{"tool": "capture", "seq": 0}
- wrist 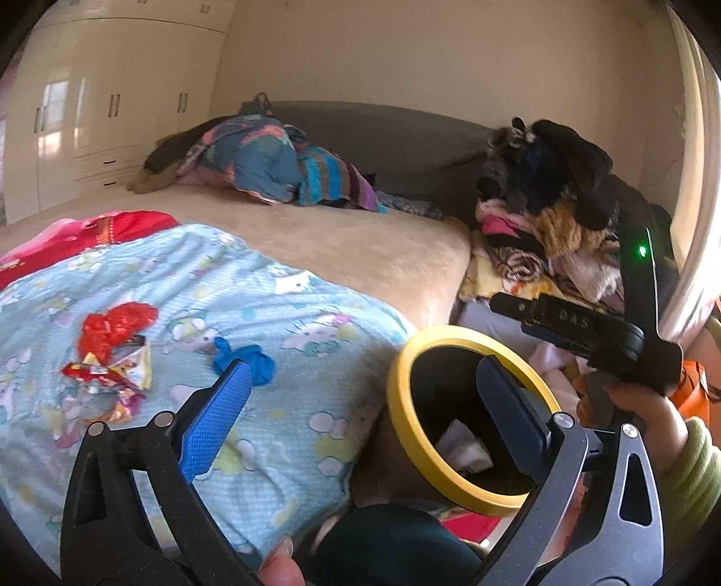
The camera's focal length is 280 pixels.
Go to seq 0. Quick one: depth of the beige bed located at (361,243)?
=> 0.808 m
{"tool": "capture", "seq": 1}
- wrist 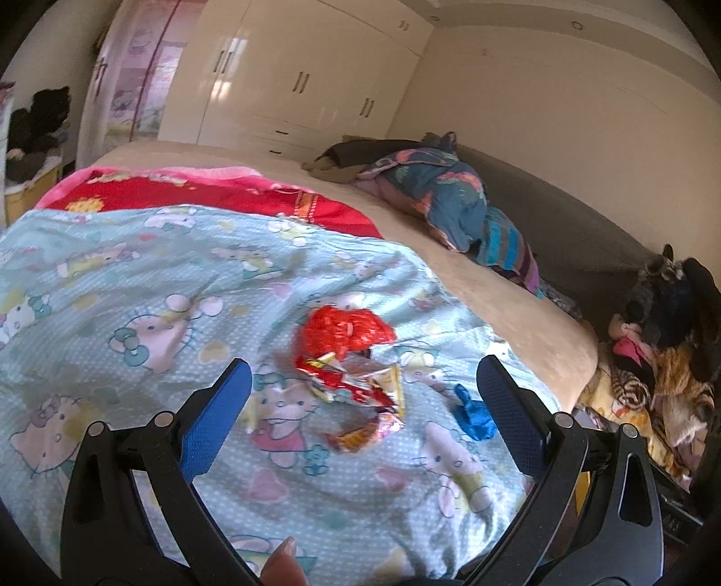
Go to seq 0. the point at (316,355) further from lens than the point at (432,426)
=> No
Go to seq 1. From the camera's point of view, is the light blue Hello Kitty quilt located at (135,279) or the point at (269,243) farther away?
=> The point at (269,243)
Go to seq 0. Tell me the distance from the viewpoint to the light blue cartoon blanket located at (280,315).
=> 0.390 m
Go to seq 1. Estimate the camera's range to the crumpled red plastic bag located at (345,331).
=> 0.317 m
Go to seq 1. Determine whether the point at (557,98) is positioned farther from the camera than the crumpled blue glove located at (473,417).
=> Yes
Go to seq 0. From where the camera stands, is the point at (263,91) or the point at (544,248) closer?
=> The point at (544,248)
